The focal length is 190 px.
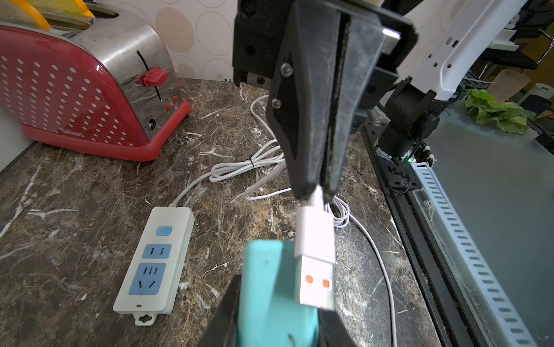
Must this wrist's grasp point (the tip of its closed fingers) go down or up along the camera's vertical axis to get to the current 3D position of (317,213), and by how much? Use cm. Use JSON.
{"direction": "up", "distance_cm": 3.7}

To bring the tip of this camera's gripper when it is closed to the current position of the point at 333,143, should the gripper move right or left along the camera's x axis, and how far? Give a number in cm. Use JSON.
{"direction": "right", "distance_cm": 2.4}

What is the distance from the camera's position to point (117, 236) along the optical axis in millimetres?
297

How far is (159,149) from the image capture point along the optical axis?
376mm

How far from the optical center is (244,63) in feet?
0.403

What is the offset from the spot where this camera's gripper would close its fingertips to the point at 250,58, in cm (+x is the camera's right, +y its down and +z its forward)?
(-1.5, -11.6, 2.4)

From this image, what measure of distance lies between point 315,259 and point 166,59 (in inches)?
17.30

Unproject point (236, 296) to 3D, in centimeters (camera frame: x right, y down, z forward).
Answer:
(-1.5, 4.6, 7.8)

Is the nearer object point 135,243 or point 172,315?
point 172,315

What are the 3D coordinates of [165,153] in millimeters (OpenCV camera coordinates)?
(-227, -37, 402)

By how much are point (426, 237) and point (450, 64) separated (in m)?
0.264

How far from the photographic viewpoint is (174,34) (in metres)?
0.566

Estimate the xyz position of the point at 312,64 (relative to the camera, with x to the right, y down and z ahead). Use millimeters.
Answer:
(16, -43, 81)

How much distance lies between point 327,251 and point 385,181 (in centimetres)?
39.3

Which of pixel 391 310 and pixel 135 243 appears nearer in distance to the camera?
pixel 391 310

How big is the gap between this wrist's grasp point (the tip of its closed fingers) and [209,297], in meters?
0.214

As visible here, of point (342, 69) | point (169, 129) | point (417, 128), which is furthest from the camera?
point (169, 129)

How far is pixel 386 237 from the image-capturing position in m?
0.333

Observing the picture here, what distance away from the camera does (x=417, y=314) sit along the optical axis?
0.268 metres

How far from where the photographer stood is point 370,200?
0.375 meters

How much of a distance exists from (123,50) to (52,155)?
0.862 feet

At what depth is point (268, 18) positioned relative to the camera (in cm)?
9.8

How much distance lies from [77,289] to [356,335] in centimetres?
36.7

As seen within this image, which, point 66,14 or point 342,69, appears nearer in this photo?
point 342,69

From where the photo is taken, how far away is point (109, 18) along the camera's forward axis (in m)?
0.312

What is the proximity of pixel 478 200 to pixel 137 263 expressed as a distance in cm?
60.8

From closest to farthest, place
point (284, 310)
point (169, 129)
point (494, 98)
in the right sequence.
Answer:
point (284, 310)
point (169, 129)
point (494, 98)
